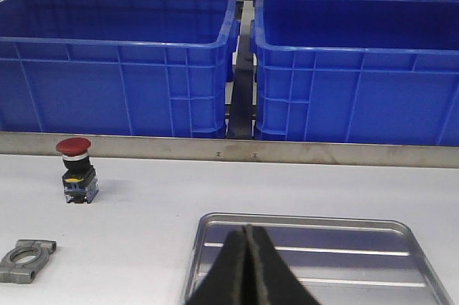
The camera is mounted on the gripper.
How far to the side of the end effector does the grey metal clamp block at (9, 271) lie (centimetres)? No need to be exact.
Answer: 22 cm to the left
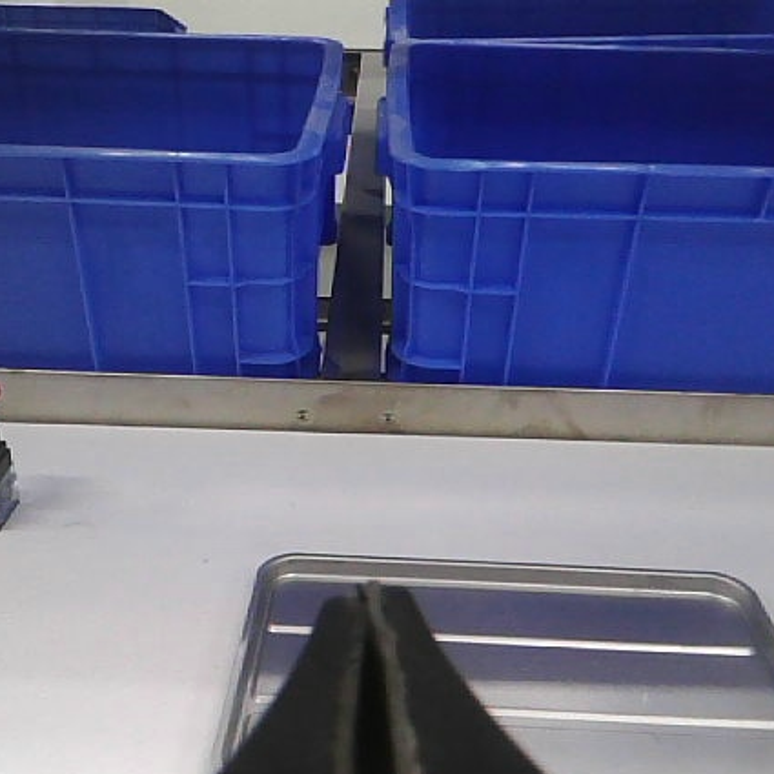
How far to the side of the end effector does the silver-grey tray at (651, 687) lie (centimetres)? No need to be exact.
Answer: 12 cm to the right
